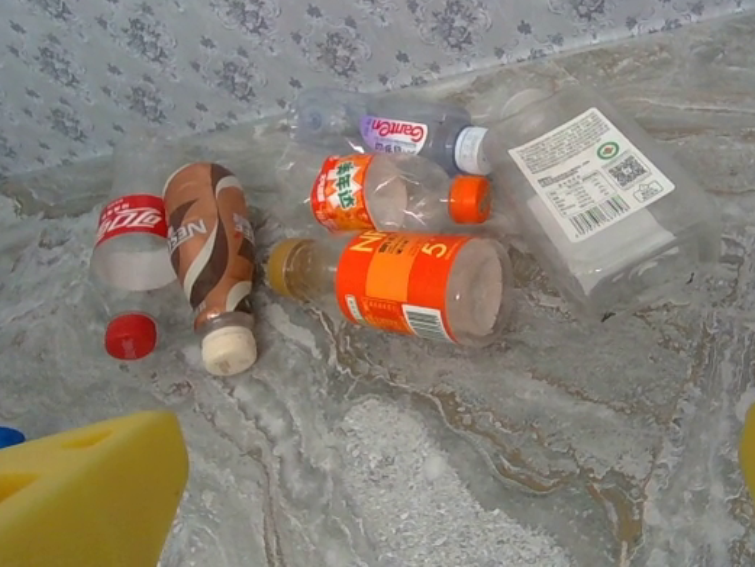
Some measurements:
(1) Which word, right or left, makes 'the red cap at pixel (x=131, y=335) is not to the ___ of the gripper' true from the camera's view?
Solution: right
(2) Which way, right or left, should the red cap at pixel (x=131, y=335) be pushed, as seen from the camera, to bring it to the middle of the picture?
Solution: right
